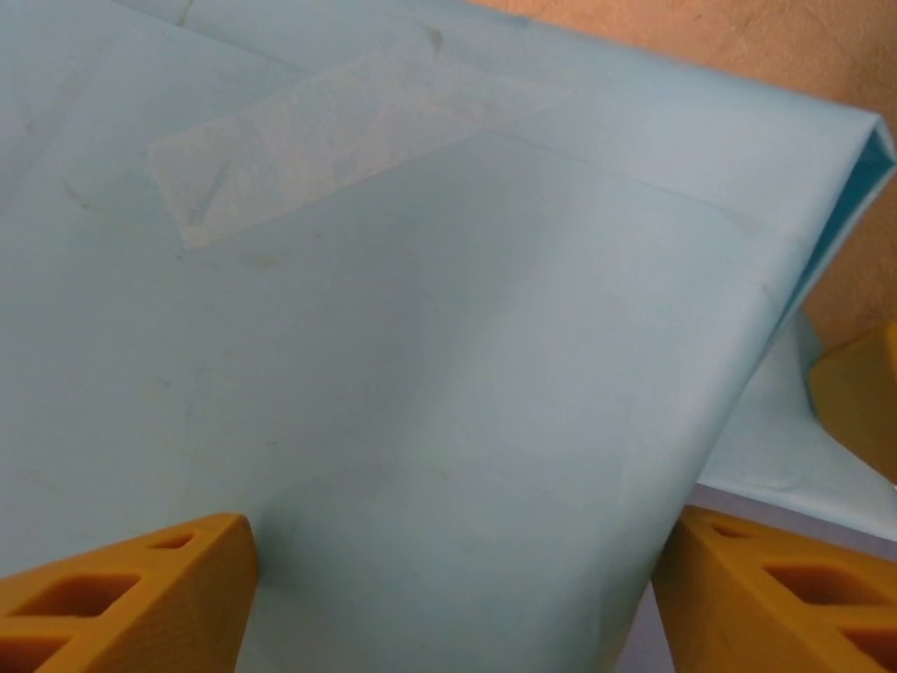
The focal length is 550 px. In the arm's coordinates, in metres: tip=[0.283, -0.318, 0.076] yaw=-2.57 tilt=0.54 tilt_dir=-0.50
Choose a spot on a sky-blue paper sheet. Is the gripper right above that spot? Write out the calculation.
Sky-blue paper sheet: at (421, 351)
Spot straight below the gripper: (447, 532)
Error right in the image ≈ -0.002 m
Error up in the image ≈ 0.031 m
Image right, in the arm's axes = (cos(yaw), sin(yaw)) = (cos(-2.57), sin(-2.57)) = (-0.841, -0.541)
Image up, in the arm's axes = (-sin(yaw), cos(yaw)) = (0.541, -0.841)
Move = error right × image right + error up × image up = -0.002 × (-0.841, -0.541) + 0.031 × (0.541, -0.841) = (0.018, -0.025) m
Target = tip + move = (0.283, -0.318) + (0.018, -0.025) = (0.301, -0.343) m
Distance to move = √(0.018² + (-0.025)²) = 0.031 m
Lined up (within 0.02 m)? 0.031 ≥ 0.02, so no
